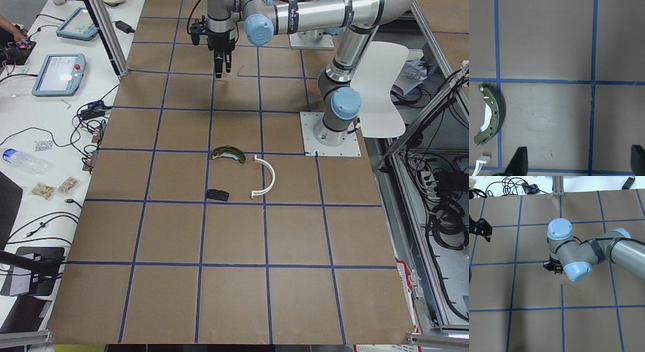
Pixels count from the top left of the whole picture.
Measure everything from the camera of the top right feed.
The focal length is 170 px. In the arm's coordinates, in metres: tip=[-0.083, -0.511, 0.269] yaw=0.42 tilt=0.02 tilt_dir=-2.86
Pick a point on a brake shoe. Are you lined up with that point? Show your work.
Brake shoe: pixel (494, 117)
Going straight down, the gripper lands at: (572, 100)
Gap right in the picture ≈ -0.190 m
Gap up in the picture ≈ -0.039 m
Picture right, in the arm's axes = (cos(yaw), sin(yaw)) = (cos(0.42), sin(0.42)) = (0.913, 0.408)
Picture up, in the arm's axes = (-sin(yaw), cos(yaw)) = (-0.408, 0.913)
Move = gap right · picture right + gap up · picture up = -0.190 · (0.913, 0.408) + (-0.039) · (-0.408, 0.913) = (-0.158, -0.113) m
Target = tip + move = (-0.083, -0.511) + (-0.158, -0.113) = (-0.241, -0.624) m
Length of the move = √((-0.158)² + (-0.113)²) = 0.194 m
Lined up (within 0.02 m)? 0.194 ≥ 0.02, so no
